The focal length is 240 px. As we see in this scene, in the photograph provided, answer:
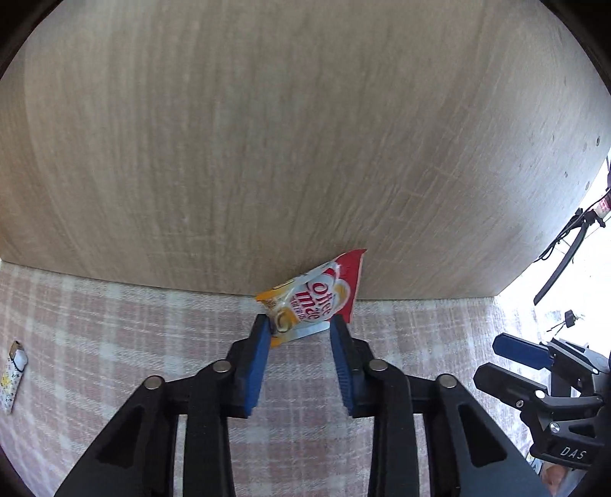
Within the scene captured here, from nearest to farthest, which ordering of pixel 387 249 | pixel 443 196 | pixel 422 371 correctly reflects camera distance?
pixel 443 196 < pixel 387 249 < pixel 422 371

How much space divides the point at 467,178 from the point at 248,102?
7.7 centimetres

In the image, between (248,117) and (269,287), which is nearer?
(248,117)

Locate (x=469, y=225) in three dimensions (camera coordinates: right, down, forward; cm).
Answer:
(7.6, -1.5, 8.7)

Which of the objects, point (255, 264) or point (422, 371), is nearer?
point (255, 264)

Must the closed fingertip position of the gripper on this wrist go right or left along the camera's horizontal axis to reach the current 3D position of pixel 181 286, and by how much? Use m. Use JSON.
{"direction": "left", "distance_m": 0.060}

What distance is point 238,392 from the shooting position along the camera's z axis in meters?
0.066

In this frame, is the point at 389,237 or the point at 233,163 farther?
the point at 389,237

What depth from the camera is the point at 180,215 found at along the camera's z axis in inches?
2.89

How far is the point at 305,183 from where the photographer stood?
0.227 feet

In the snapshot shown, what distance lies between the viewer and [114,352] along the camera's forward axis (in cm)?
8.4

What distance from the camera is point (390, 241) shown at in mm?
93

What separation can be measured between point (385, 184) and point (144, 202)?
0.082m

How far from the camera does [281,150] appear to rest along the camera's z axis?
60mm

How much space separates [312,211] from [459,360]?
149 millimetres

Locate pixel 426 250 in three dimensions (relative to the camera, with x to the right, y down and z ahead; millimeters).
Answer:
(58, -4, 100)

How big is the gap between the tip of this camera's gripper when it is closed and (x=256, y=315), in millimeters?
29

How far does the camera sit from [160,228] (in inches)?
3.02

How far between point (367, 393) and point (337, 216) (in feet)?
0.200

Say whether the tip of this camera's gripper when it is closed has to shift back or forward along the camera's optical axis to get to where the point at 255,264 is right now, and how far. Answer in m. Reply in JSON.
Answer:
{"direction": "back", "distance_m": 0.032}

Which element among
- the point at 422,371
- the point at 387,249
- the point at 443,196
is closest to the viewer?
the point at 443,196

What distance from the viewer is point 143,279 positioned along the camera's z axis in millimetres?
99

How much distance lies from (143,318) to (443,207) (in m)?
0.147

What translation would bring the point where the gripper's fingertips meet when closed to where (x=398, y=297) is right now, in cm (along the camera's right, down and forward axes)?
(5.9, -1.2, 0.4)

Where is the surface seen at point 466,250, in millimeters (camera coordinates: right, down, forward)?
(87, -4, 102)

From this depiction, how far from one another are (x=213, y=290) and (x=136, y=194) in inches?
2.46

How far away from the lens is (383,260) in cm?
10.3
